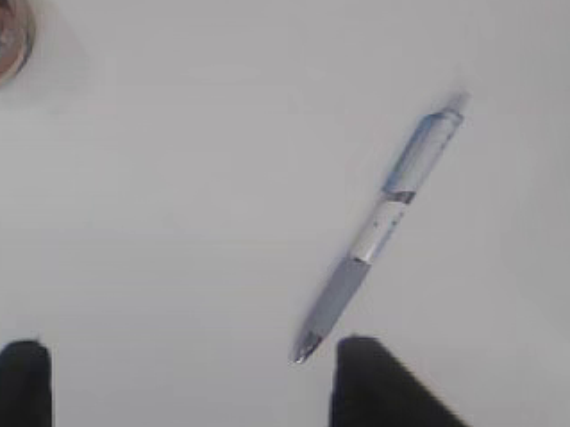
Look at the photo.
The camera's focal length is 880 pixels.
[request] What's the distance from my viewpoint to the spot at [361, 117]? Reply in plain English.
[reply] Approximately 0.427 m.
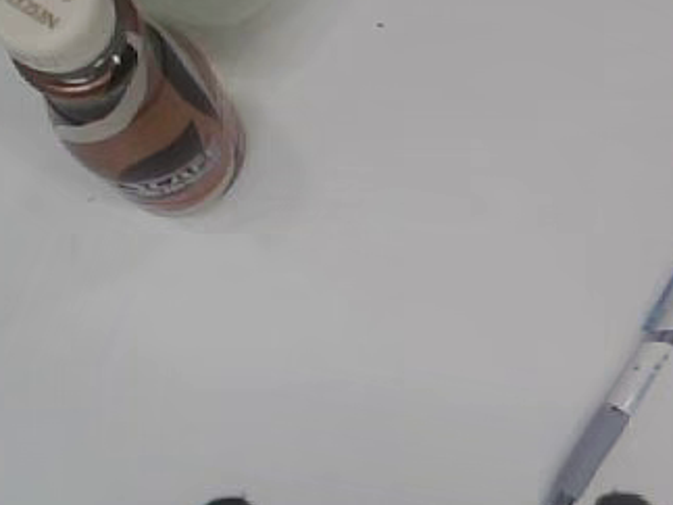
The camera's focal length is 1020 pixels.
[request] What's the distance from my viewpoint to the spot at [501, 80]? Reply in plain English.
[reply] Approximately 0.435 m.
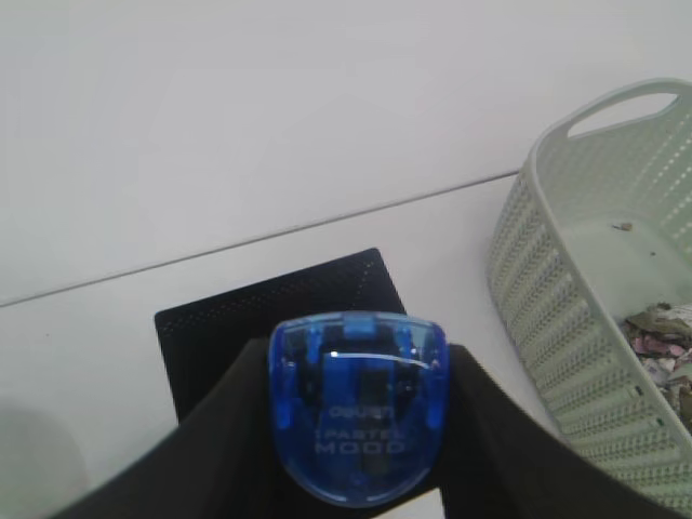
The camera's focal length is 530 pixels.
[request] What's the distance from my viewpoint to the spot at [160, 130]? Reply in plain English.
[reply] Approximately 0.314 m.
